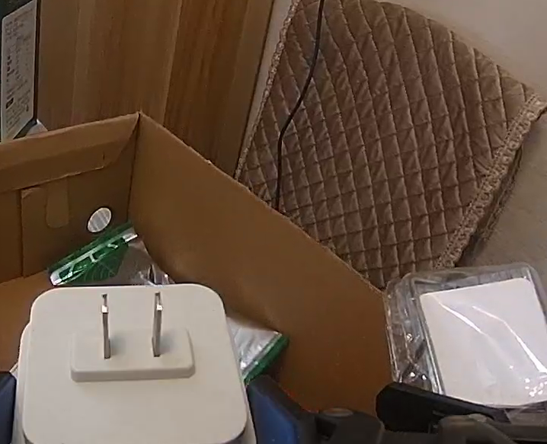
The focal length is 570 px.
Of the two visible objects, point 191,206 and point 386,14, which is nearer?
point 191,206

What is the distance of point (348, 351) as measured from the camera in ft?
1.15

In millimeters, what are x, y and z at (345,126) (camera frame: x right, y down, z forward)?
(108, -138, 825)

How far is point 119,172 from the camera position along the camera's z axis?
453mm

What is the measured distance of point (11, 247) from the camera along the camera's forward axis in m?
0.41

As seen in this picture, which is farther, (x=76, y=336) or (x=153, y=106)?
(x=153, y=106)

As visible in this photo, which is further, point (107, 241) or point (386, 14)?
point (386, 14)

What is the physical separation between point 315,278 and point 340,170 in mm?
504

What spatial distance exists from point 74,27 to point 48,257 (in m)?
0.40

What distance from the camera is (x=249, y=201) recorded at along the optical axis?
1.243ft

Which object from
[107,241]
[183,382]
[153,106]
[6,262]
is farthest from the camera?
[153,106]

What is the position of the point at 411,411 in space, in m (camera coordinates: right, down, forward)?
(0.050, 0.064, 0.187)

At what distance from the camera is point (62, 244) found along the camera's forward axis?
44.7 centimetres

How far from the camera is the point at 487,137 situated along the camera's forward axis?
2.194 feet

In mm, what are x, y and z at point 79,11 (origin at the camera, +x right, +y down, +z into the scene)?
(-246, -285, 691)

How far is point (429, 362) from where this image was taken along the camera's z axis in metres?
0.20

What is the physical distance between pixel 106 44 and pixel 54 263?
1.376ft

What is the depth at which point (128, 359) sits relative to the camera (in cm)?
12.8

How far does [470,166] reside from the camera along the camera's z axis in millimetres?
691

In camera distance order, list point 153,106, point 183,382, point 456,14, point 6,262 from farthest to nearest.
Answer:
point 153,106, point 456,14, point 6,262, point 183,382

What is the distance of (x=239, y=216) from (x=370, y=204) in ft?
1.48

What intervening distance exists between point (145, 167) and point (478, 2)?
1.709ft

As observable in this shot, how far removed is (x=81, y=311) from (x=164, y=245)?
329 millimetres
